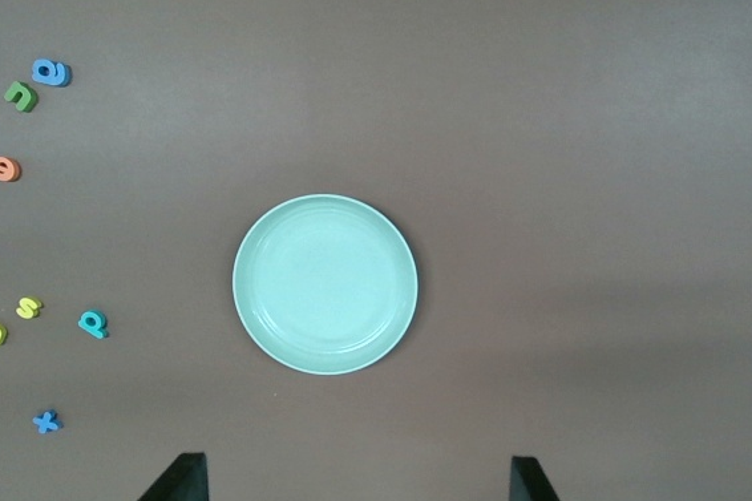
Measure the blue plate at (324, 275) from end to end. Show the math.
Actual span ≈ 19.9 cm
Endpoints: (260, 219), (389, 349)
Apparent span = √((389 − 260)² + (349 − 219)²) = 183 px
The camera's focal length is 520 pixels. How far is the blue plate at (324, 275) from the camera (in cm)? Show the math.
Depth = focal length × actual span ÷ apparent span = 520 × 19.9 ÷ 183 = 56.5 cm
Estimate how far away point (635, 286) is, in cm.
57.4
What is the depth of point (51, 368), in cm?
60.6
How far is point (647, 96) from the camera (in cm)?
53.3
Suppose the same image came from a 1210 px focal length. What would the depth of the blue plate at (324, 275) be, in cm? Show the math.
Depth = focal length × actual span ÷ apparent span = 1210 × 19.9 ÷ 183 = 131.6 cm
